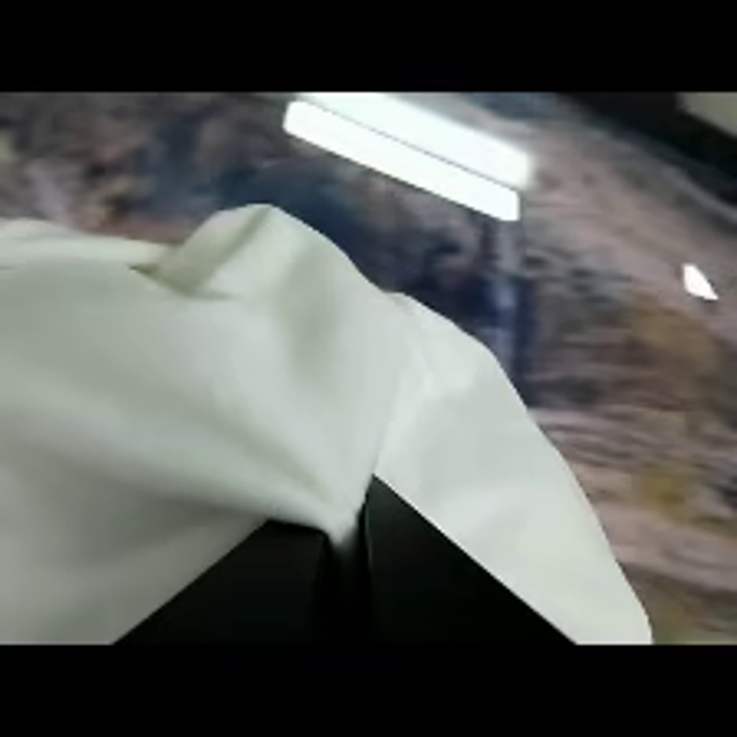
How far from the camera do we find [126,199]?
442 mm

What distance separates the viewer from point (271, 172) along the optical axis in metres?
0.487

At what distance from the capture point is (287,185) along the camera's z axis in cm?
48.9

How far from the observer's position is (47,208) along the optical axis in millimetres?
423
